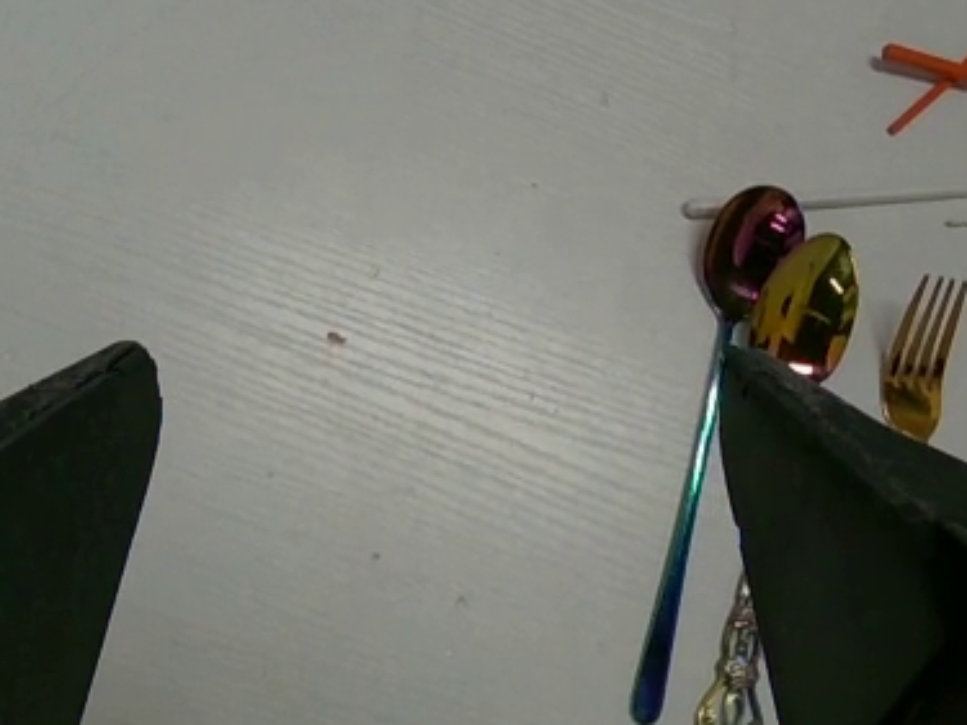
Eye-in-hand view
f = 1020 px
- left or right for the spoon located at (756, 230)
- right
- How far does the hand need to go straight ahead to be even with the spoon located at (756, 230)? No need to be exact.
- 18 centimetres
